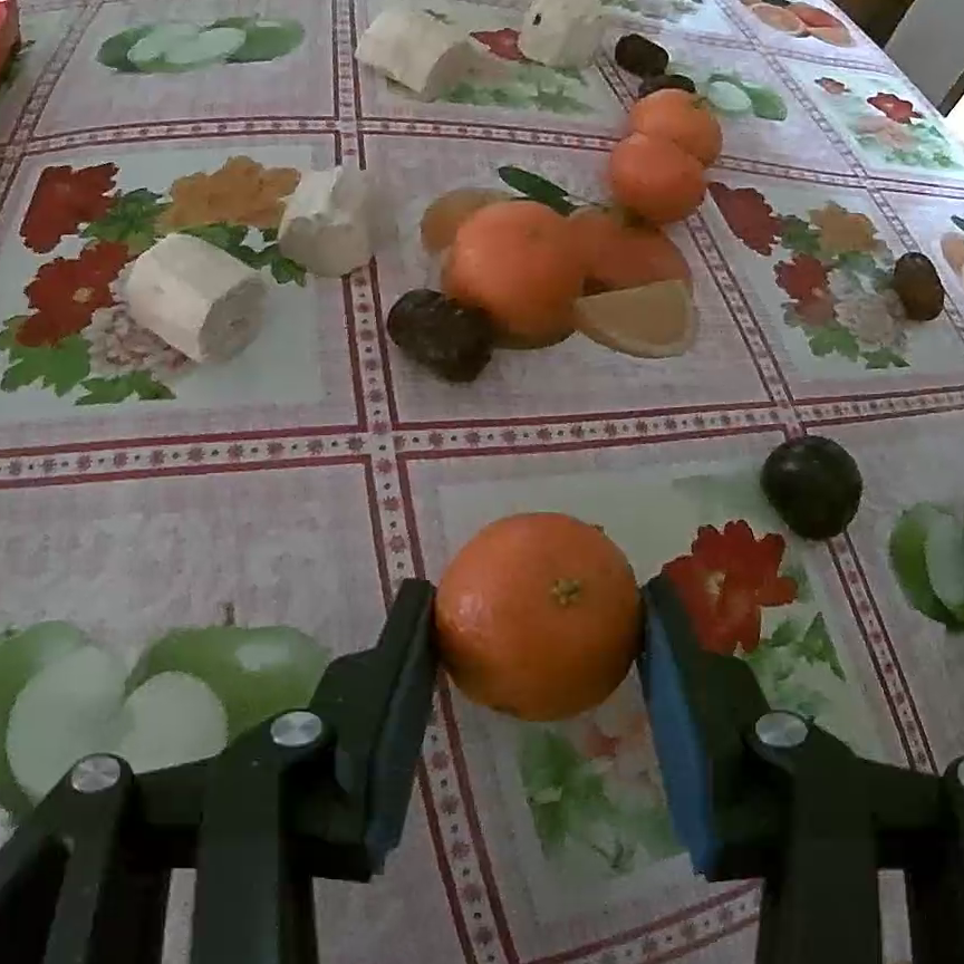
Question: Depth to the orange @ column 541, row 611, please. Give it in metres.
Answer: 0.102 m

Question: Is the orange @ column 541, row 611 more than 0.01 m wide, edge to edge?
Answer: Yep

